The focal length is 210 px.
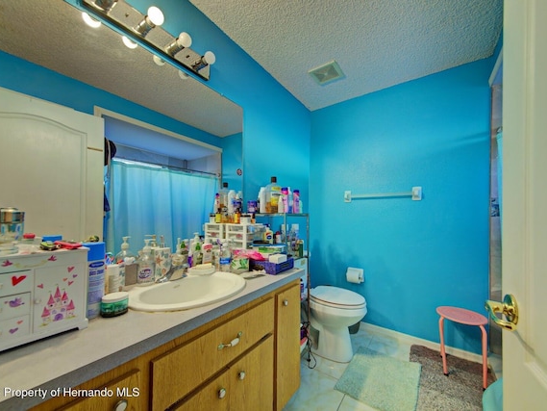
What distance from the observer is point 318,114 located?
2.36 metres

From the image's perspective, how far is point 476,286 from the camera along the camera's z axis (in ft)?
5.26

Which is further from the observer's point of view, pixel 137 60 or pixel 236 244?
pixel 236 244

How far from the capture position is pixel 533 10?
434 millimetres

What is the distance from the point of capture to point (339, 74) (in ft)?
5.93

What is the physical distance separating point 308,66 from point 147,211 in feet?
5.42

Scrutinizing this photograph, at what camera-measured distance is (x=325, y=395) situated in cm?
130

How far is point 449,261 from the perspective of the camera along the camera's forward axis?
170 centimetres

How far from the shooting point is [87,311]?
0.64m

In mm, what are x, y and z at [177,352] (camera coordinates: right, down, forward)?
(-290, 441, 627)

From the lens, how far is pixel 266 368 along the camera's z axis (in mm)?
990

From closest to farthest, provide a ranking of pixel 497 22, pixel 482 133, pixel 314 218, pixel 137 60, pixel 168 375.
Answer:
pixel 168 375 < pixel 137 60 < pixel 497 22 < pixel 482 133 < pixel 314 218

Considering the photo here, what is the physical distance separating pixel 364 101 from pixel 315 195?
1057 millimetres

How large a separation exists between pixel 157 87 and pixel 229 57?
66cm

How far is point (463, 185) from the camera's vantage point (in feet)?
5.48

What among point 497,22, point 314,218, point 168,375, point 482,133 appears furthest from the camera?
point 314,218

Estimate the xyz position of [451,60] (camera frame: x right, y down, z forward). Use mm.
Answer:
(1387, -1135, 1645)

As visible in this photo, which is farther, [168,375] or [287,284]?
[287,284]

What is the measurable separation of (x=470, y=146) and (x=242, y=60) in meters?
1.90

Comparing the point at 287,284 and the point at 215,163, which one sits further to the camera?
the point at 215,163

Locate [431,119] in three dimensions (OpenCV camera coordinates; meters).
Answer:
(1.35, -0.73, 1.80)

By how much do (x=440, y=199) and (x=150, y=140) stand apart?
2156mm

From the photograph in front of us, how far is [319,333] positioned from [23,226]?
1.83 meters
